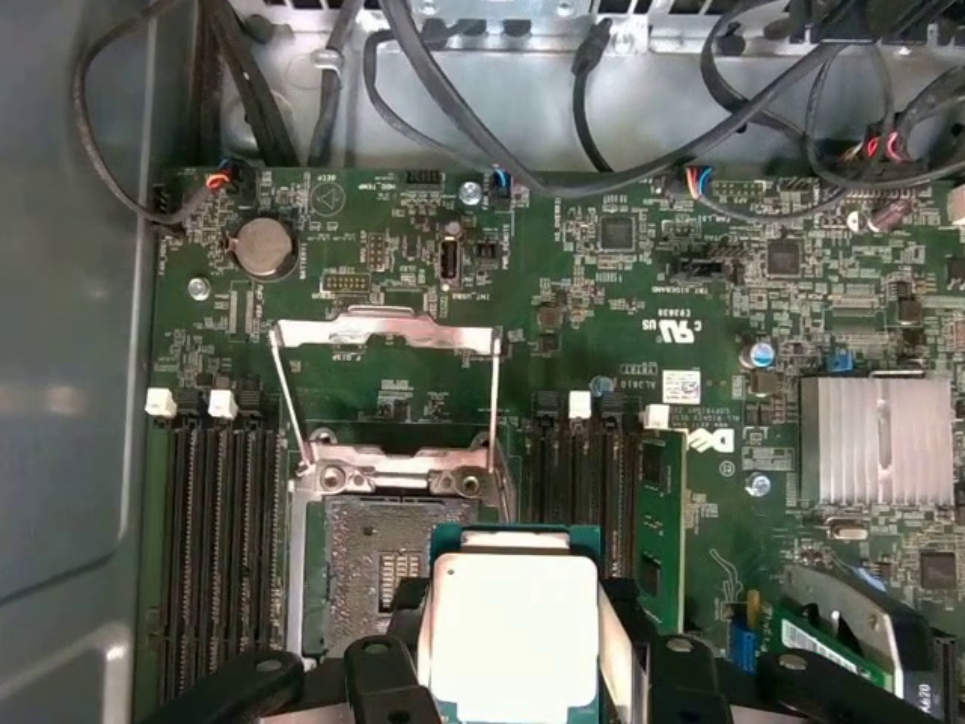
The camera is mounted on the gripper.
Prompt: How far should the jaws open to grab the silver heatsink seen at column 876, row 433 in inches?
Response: 1.8

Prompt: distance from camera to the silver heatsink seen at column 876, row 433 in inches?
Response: 7.6

